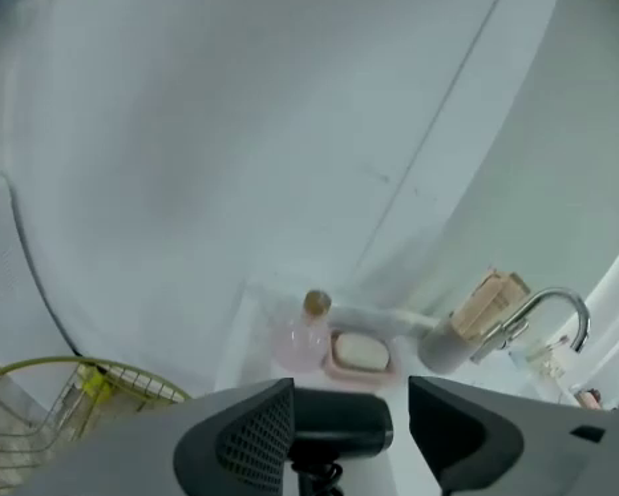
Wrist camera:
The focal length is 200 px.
sensor-to-pink soap dish at column 360, row 353 distance (millimetres) ... 268
the spot at column 201, row 217 vs the small pink bottle at column 311, row 331 farther ... spot at column 201, row 217
the spot at column 401, row 282 depth from viewpoint (millimetres) ... 306
depth reading for the spot at column 279, row 275 (millimetres) ... 320
lens-to-spot at column 496, row 277 distance (millimetres) ... 247
the pink soap dish at column 360, row 353–the small pink bottle at column 311, row 331 distance (millimetres) ... 96
